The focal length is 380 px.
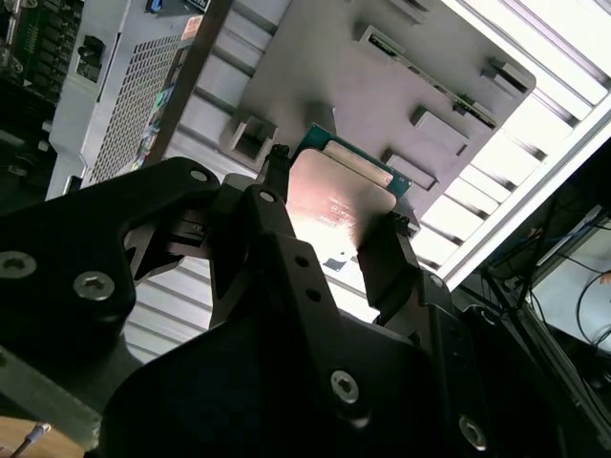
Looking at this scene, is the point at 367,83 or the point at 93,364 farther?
the point at 367,83

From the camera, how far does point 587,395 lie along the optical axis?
3.525 ft

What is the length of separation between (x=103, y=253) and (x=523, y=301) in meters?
1.299

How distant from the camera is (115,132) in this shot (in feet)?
0.781

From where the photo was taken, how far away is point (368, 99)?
0.341 meters

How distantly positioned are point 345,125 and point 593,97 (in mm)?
229

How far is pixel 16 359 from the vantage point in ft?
0.181

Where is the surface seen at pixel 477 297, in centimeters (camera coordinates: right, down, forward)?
(55.1, 22.2, 119.5)

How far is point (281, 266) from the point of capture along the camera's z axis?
8.1 centimetres

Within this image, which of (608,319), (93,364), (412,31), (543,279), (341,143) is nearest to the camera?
(93,364)

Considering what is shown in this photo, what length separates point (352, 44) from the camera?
31.8 cm

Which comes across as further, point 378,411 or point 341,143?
point 341,143

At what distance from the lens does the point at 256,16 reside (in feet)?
1.029

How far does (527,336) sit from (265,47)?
1.130m

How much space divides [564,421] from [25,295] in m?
0.107

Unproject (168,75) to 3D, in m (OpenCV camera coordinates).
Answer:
(-0.104, -0.117, 0.290)

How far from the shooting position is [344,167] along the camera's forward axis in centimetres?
13.6

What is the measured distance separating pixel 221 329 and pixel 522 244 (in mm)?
1468

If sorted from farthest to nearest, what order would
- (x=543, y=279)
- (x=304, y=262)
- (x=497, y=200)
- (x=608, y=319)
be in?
(x=608, y=319) > (x=543, y=279) > (x=497, y=200) > (x=304, y=262)

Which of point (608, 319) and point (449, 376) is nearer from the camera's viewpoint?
point (449, 376)

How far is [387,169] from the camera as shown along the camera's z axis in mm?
140

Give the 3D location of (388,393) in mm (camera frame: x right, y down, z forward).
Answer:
(16, 32, 72)

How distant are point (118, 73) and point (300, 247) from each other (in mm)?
160
